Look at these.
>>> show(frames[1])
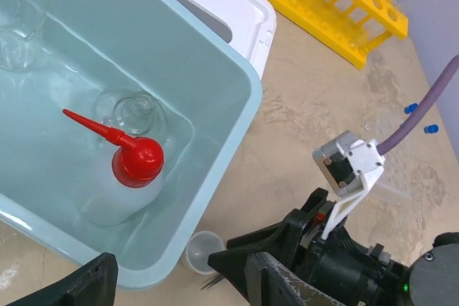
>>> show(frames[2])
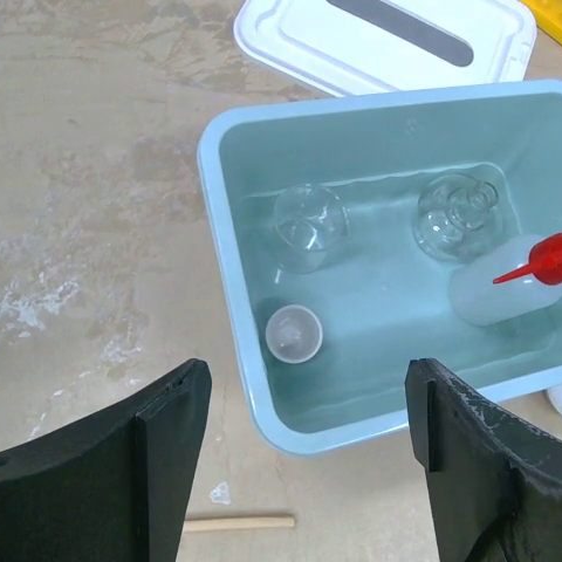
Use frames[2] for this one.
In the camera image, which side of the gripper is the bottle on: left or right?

Right

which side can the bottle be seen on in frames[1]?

Left

